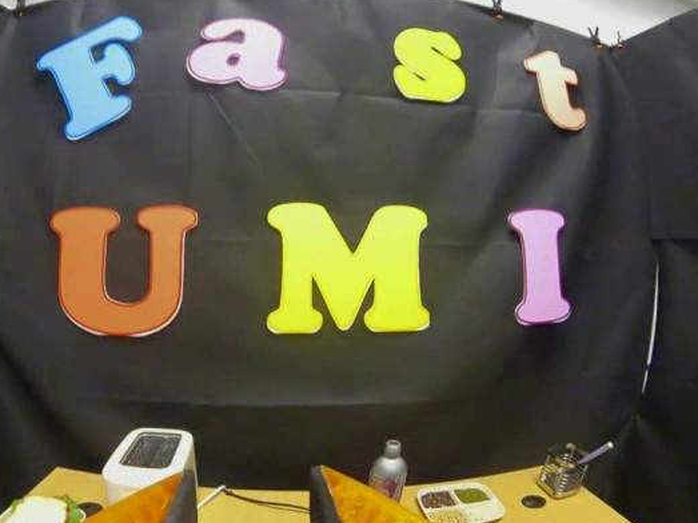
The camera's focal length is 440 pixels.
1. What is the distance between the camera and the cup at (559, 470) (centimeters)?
66.2 cm
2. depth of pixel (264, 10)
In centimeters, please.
85.9 cm
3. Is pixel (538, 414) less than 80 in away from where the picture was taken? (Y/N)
Y
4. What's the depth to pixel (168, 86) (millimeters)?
796 mm
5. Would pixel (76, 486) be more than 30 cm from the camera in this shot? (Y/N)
Y
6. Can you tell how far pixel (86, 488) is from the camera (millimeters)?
584 mm
